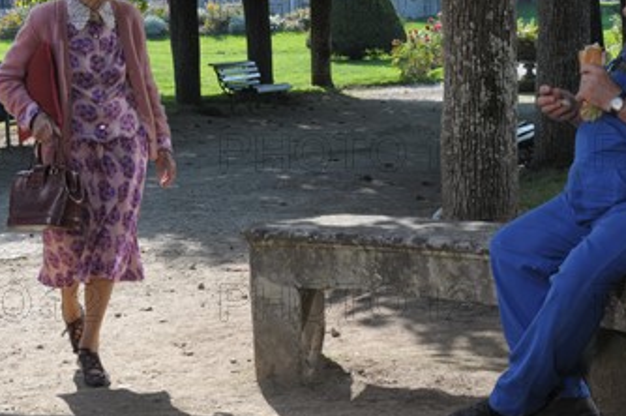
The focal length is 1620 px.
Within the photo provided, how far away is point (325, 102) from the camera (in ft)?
86.8

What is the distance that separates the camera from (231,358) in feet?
25.1

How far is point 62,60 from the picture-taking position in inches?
275

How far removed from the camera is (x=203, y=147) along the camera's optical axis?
19.0 m

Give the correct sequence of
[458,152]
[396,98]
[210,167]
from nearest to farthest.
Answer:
[458,152]
[210,167]
[396,98]

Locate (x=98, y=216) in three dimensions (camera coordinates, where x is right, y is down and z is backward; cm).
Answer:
(-94, 4, -718)

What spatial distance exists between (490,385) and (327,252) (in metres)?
0.89

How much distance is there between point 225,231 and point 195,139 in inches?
320

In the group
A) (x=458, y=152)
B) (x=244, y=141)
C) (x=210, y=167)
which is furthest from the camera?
(x=244, y=141)

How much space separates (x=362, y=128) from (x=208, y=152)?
3.64 meters

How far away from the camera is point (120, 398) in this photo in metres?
6.94

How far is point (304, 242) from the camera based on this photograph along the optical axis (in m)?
6.88

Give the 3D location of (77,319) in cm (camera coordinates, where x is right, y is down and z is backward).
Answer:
(-106, 50, -739)

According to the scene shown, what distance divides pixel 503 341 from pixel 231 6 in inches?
2090

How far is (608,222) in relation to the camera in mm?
5391

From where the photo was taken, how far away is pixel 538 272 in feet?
18.4

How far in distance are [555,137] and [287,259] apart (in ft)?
29.2

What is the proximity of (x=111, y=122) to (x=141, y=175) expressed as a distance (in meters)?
0.32

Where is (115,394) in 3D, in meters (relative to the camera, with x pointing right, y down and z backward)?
(-0.85, 0.80, -7.03)

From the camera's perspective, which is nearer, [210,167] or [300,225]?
[300,225]

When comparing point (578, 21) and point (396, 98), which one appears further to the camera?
point (396, 98)

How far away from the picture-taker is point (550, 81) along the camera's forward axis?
14828mm

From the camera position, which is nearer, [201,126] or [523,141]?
[523,141]
